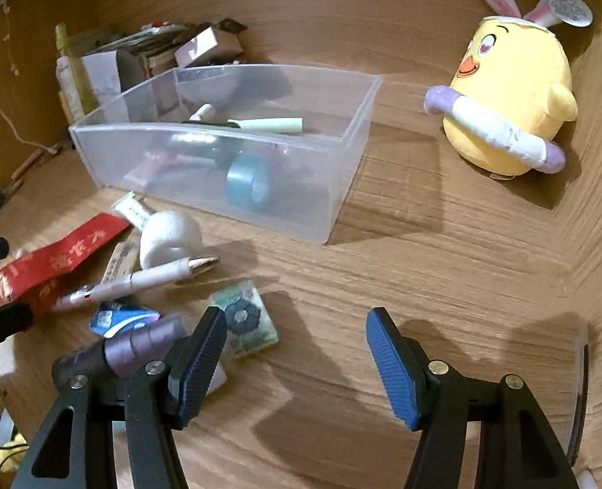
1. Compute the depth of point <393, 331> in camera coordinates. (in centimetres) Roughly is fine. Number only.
9
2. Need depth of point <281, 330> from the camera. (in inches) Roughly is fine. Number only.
6
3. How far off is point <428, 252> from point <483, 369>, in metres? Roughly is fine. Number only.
0.09
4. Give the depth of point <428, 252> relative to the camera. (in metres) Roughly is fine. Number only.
0.17
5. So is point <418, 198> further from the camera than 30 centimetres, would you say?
no
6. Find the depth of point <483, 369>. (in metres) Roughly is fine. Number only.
0.12
